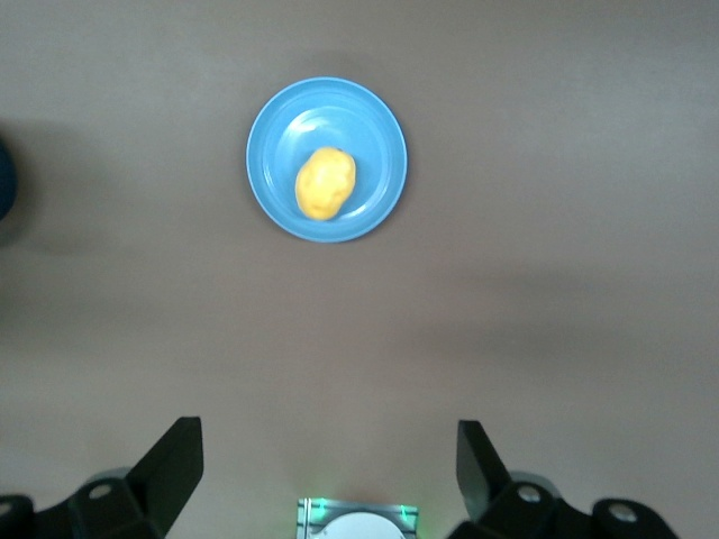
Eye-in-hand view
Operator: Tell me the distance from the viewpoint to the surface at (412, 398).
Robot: 65.4 cm
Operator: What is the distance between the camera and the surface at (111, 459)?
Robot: 68.7 cm
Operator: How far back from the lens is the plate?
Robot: 54.5 cm
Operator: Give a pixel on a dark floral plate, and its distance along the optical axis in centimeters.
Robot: no dark floral plate in view
